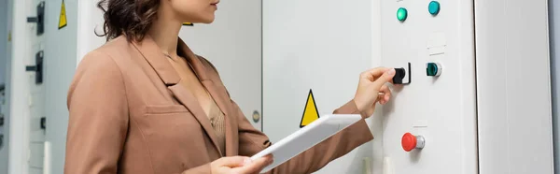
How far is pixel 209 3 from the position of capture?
137 centimetres

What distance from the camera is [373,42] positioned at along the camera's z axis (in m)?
1.54

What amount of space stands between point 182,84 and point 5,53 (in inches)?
128

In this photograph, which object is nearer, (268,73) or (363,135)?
(363,135)

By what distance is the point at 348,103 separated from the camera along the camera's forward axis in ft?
4.90

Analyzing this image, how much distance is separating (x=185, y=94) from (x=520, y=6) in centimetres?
79

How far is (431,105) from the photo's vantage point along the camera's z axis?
1.35 meters

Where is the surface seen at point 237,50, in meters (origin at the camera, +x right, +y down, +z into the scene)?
(-0.15, -0.13, 2.05)

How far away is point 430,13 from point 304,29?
520 mm

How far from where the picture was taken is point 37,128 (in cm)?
252

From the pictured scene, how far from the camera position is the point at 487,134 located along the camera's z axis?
50.4 inches

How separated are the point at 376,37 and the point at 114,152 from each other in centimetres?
73

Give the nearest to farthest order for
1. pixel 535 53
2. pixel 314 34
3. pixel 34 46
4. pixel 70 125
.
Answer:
pixel 70 125, pixel 535 53, pixel 314 34, pixel 34 46

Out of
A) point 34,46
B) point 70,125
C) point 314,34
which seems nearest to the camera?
point 70,125

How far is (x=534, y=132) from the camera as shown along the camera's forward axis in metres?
1.40

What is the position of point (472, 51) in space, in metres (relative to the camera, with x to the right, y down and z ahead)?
(0.41, -0.07, 1.28)

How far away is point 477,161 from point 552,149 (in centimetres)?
30

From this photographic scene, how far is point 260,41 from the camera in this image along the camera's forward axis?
206 centimetres

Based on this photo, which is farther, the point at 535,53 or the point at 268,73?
the point at 268,73

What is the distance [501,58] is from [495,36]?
55 millimetres

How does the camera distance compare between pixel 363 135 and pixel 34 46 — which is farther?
pixel 34 46

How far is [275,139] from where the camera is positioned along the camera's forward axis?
6.36 ft

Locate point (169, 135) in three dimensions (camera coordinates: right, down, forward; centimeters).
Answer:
(-22, 10, 121)
